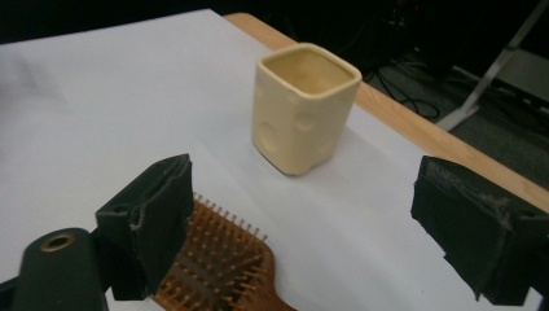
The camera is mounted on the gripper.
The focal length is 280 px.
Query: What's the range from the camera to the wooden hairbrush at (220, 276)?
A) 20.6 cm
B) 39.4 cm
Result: A
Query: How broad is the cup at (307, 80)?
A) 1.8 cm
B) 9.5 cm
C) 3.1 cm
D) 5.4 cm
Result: B
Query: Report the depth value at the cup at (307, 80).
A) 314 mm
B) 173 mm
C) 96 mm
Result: A
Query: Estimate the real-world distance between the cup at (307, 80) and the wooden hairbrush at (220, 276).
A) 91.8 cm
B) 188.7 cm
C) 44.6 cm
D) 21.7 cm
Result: D
